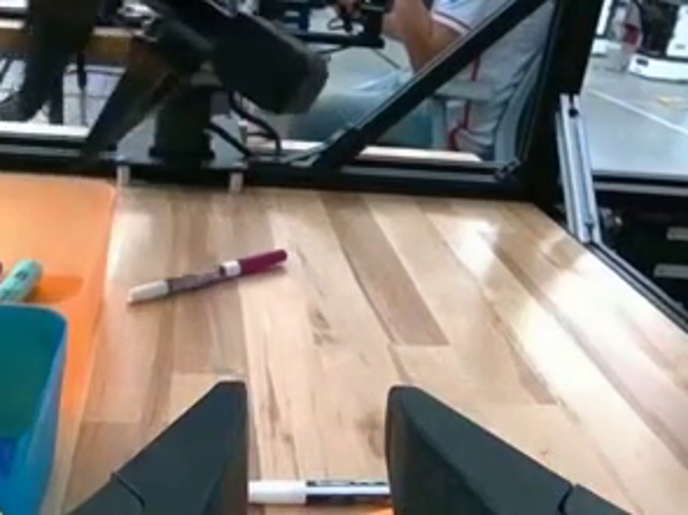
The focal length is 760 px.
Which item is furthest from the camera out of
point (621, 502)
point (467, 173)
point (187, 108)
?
point (467, 173)

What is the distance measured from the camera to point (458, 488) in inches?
3.12

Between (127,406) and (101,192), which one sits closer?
(127,406)

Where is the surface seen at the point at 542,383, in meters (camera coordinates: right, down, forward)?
(0.119, 0.077, 0.470)

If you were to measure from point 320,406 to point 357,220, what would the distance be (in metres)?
0.329

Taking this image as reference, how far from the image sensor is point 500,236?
727 millimetres

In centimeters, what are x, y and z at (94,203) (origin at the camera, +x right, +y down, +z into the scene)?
(-17.6, -3.8, 51.9)

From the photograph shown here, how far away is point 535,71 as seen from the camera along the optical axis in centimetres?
81.7

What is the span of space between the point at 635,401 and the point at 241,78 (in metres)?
0.306

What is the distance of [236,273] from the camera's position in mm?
560

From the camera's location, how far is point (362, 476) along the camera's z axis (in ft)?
1.192

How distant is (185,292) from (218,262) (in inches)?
2.45

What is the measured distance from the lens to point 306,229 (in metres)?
0.675

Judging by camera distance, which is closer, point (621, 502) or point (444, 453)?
point (444, 453)

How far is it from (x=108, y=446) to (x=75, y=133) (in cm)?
55.0

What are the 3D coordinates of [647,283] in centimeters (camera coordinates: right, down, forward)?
(24.6, 2.2, 64.7)

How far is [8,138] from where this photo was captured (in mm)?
771

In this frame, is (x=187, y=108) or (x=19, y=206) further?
(x=187, y=108)

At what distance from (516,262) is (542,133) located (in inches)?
8.50

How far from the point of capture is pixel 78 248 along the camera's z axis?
525mm

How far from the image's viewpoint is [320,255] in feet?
2.049

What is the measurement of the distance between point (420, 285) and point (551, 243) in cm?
18.8

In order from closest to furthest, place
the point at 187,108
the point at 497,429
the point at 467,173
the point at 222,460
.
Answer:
the point at 222,460 → the point at 497,429 → the point at 187,108 → the point at 467,173
